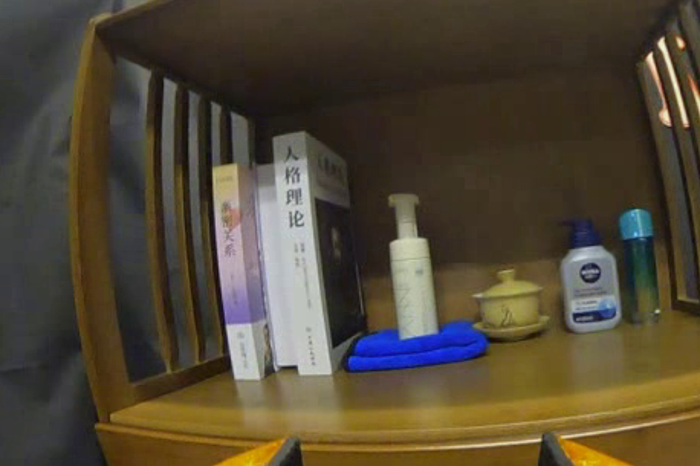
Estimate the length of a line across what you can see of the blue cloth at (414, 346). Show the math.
Physical size ≈ 13.3 cm
Edges: (349, 354), (486, 338)
Size in the image = √((486 − 349)² + (354 − 338)²) = 138 px
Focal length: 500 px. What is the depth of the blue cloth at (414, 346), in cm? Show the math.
Depth = focal length × physical size ÷ size in the image = 500 × 13.3 ÷ 138 = 48.2 cm
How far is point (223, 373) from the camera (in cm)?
47.9
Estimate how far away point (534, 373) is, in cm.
38.0
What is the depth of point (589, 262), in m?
0.53
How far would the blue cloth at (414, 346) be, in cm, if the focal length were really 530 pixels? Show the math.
Depth = focal length × physical size ÷ size in the image = 530 × 13.3 ÷ 138 = 51.1 cm
